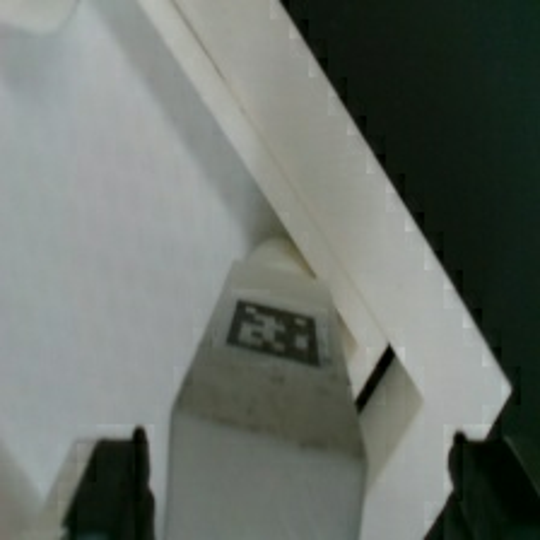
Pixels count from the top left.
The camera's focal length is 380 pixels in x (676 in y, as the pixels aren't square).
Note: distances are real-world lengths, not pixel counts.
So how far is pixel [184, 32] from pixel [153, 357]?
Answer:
Roughly 7.5 cm in a straight line.
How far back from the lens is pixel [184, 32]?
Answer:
About 11.1 cm from the camera.
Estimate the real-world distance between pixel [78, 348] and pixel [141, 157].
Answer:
Roughly 5.1 cm in a straight line.
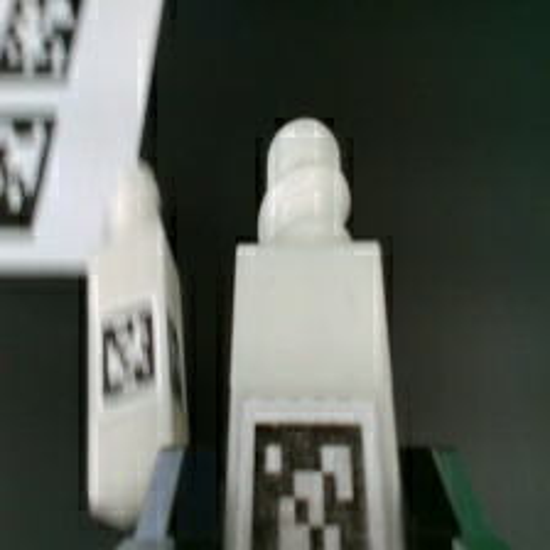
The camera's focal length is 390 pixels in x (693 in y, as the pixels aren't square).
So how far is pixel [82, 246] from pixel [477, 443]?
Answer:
Roughly 19.0 cm in a straight line.
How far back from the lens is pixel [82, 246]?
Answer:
About 19.1 cm from the camera.
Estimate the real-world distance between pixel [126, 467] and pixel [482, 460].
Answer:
Roughly 14.3 cm in a straight line.
